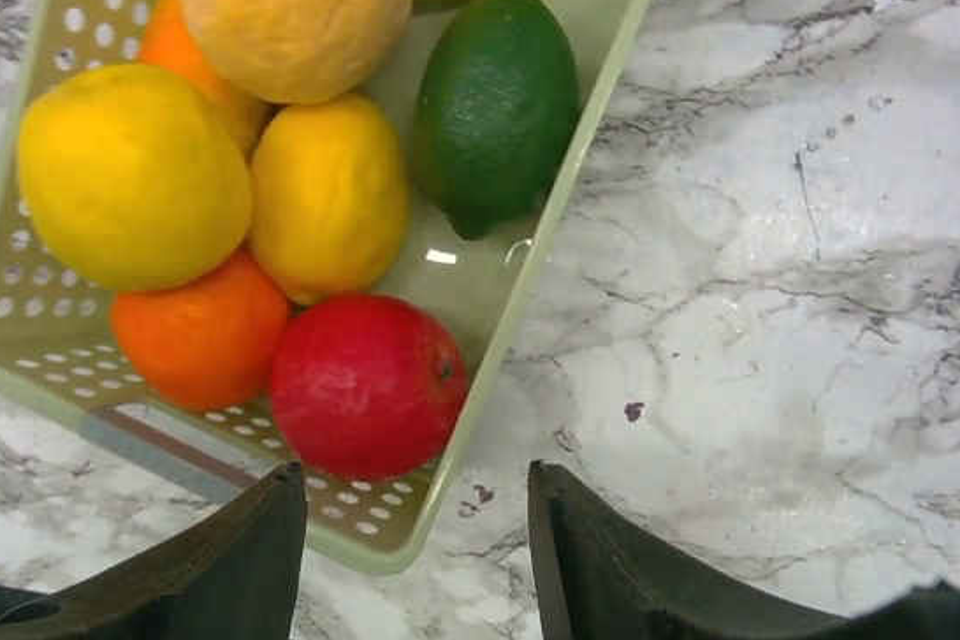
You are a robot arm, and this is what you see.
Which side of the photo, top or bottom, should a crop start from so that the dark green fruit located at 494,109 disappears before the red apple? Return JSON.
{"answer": "top"}
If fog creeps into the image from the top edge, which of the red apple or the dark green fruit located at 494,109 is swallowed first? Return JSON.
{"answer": "the dark green fruit"}
